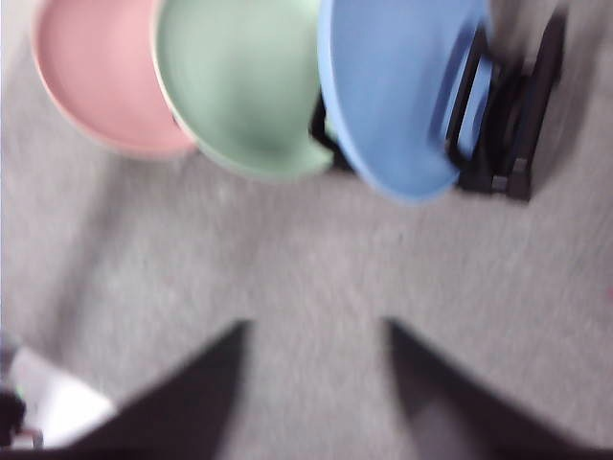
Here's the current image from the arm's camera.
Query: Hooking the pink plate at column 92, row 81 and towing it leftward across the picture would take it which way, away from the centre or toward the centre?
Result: away from the centre
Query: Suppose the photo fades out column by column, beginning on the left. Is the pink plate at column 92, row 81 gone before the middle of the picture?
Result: yes
